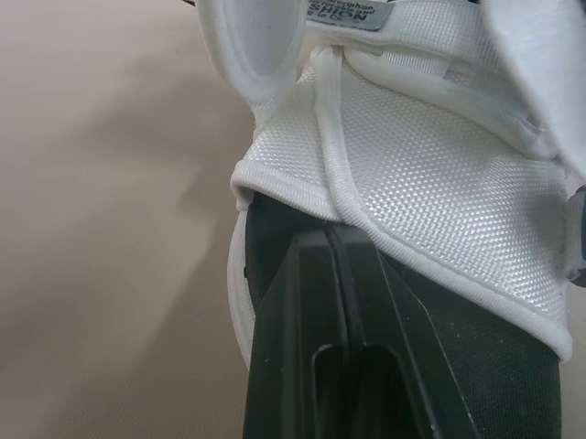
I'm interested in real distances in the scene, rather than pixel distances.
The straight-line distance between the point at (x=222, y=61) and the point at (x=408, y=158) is 2.1 inches.
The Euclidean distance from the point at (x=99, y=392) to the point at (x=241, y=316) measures 1.5 inches.
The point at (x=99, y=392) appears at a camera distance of 3.3 inches.
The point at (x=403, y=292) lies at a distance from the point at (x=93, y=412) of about 2.9 inches.
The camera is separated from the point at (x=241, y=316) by 3.7 inches.
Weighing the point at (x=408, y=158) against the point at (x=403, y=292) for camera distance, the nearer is the point at (x=403, y=292).
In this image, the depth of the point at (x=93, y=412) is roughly 3.2 inches.
